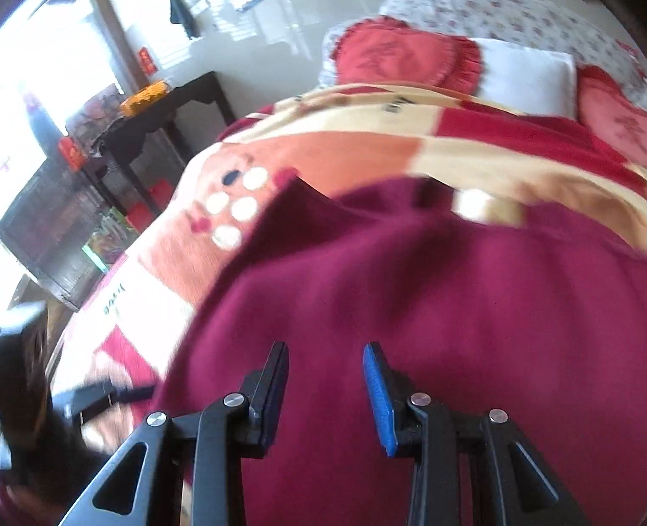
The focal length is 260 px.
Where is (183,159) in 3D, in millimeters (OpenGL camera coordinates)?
(-1251, 958, -2006)

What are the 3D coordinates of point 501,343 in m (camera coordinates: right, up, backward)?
(0.092, -0.039, -0.108)

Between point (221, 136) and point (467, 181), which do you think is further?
point (221, 136)

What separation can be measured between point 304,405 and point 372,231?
10.8 centimetres

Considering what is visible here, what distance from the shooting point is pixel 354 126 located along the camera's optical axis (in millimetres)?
273

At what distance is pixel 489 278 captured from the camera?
12.8cm

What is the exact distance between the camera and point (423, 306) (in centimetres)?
13.5

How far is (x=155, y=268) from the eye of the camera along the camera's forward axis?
0.277m

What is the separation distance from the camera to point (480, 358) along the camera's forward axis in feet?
0.353

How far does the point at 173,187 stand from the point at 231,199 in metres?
1.451

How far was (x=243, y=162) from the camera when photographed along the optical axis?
326mm

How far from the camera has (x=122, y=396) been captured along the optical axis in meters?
0.147

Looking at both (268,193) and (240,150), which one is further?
(240,150)

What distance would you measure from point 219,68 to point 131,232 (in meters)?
1.339

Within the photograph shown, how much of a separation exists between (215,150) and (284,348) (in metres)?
0.410

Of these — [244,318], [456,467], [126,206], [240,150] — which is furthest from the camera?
[126,206]

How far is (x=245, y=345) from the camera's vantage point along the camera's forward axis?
0.491 ft

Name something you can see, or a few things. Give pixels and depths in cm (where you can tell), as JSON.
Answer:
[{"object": "white pillow", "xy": [528, 74]}, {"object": "dark side table", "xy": [162, 112], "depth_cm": 108.7}, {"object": "dark cabinet", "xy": [55, 232]}]
